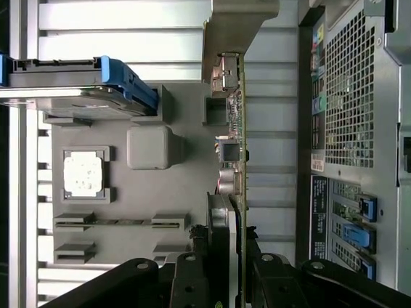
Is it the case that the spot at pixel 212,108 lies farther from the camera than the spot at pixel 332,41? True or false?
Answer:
true
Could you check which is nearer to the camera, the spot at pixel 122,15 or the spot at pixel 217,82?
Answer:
the spot at pixel 217,82
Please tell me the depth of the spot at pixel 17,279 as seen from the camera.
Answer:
about 0.343m
